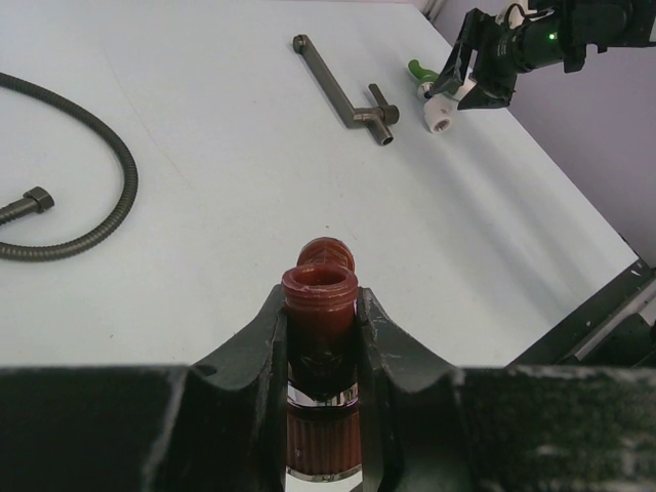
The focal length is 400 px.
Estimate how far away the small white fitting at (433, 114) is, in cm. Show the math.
True size ≈ 4.1 cm
Edges: (424, 114), (450, 114)
Apparent size = 450 - 424 = 26 px
Distance = focal length · true size / apparent size = 400 · 4.1 / 26 = 63.1 cm
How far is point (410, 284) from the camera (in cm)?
48.5
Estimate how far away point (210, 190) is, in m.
0.456
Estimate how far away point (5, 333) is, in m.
0.318
